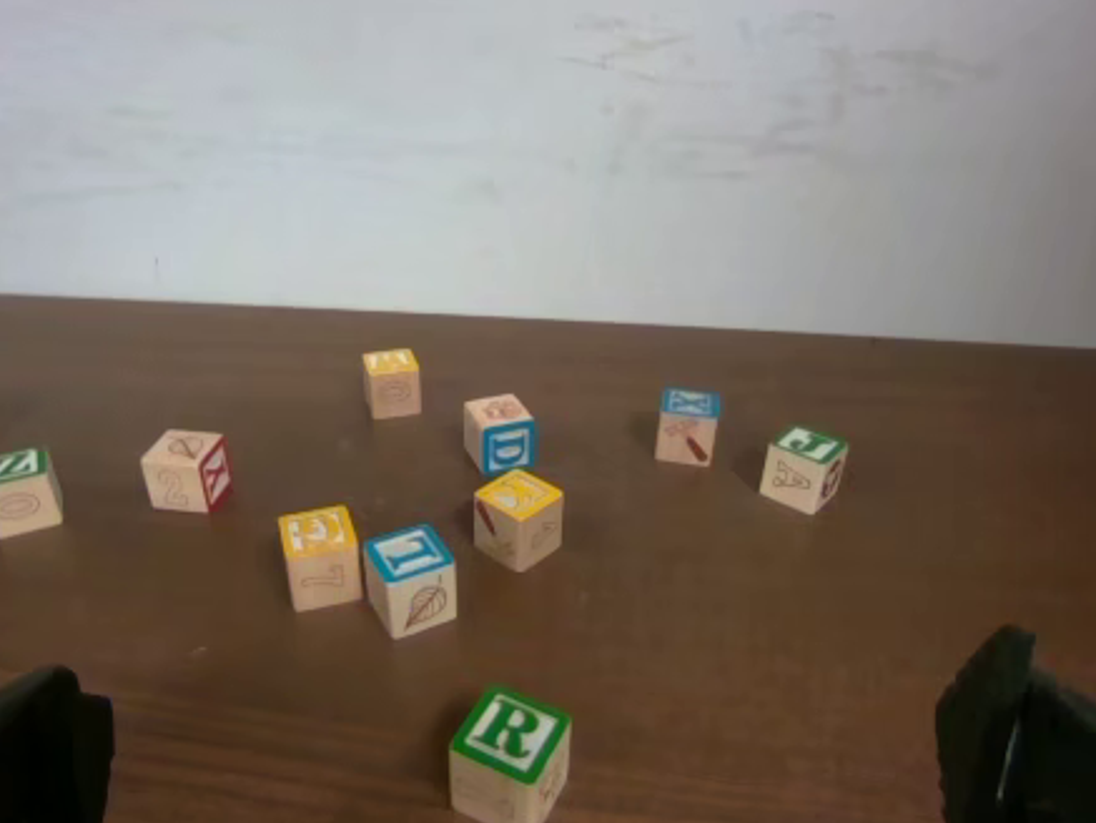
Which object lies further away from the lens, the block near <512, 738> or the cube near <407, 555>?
Probably the cube.
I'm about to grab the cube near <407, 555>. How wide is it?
Something like 3.6 cm.
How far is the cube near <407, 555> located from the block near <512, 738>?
~9.9 cm
